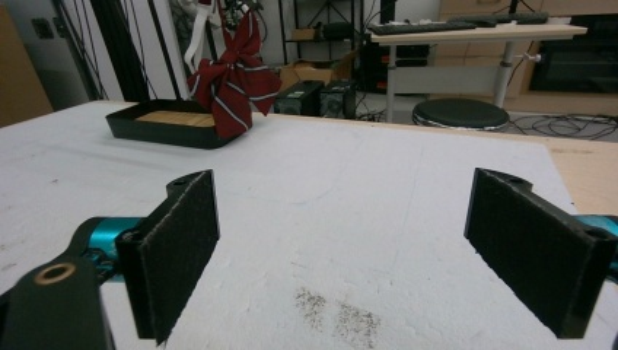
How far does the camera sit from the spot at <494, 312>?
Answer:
Looks like 17.5 centimeters.
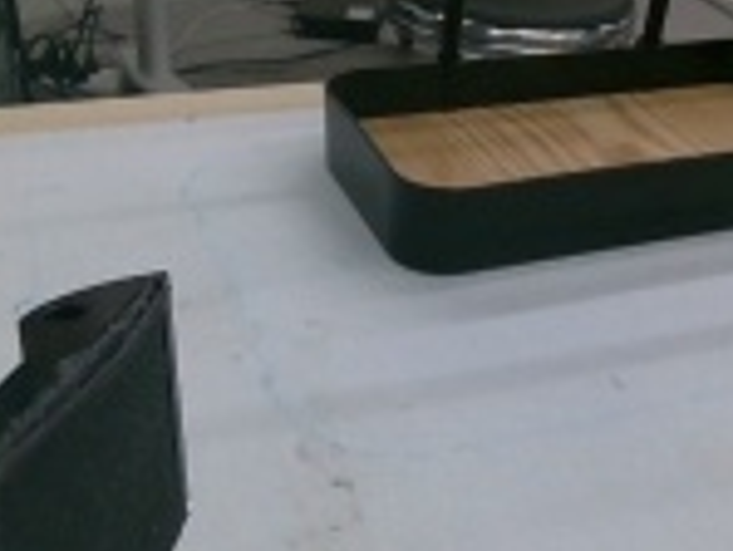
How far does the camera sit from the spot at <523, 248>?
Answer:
Looks like 34.2 centimeters.
